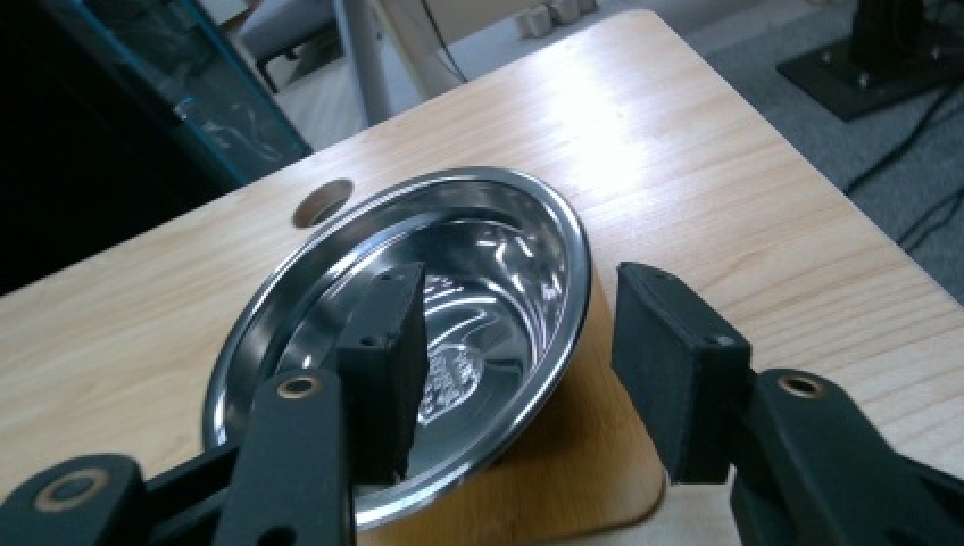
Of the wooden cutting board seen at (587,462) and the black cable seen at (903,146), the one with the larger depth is the black cable.
